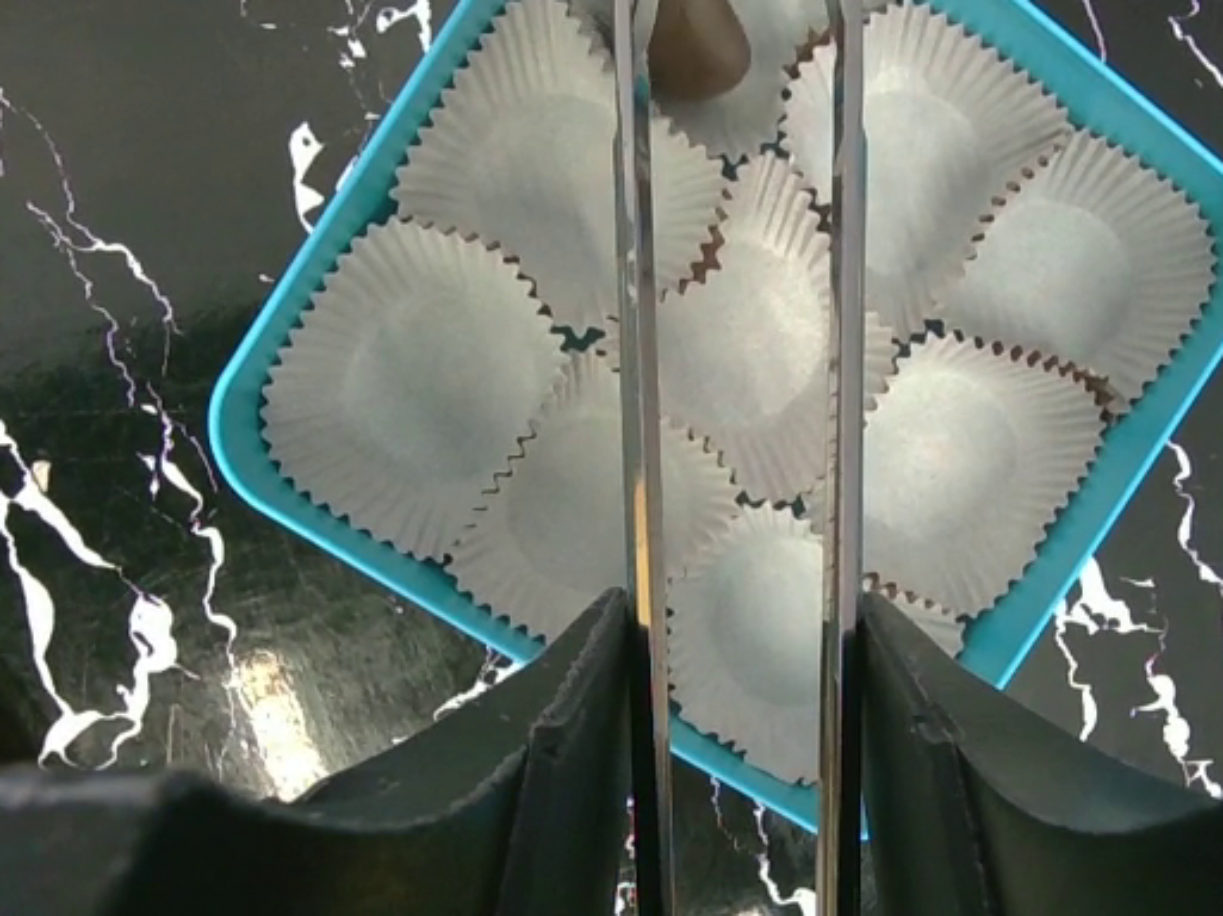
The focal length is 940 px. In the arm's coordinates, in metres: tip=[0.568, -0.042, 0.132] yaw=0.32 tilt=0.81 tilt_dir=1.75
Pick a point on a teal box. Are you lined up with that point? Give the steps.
Teal box: pixel (244, 404)
Spot straight below the gripper: (698, 545)
Error right in the image: about -0.101 m
Error up in the image: about 0.036 m
Image right, in the arm's axes = (cos(yaw), sin(yaw)) = (cos(0.32), sin(0.32)) = (0.949, 0.315)
Image up, in the arm's axes = (-sin(yaw), cos(yaw)) = (-0.315, 0.949)
Move = error right * image right + error up * image up = -0.101 * (0.949, 0.315) + 0.036 * (-0.315, 0.949) = (-0.107, 0.002) m
Target = tip + move = (0.568, -0.042) + (-0.107, 0.002) = (0.461, -0.040) m
Length of the move = sqrt((-0.107)^2 + 0.002^2) = 0.107 m
Lined up (within 0.02 m)? 0.107 >= 0.02, so no
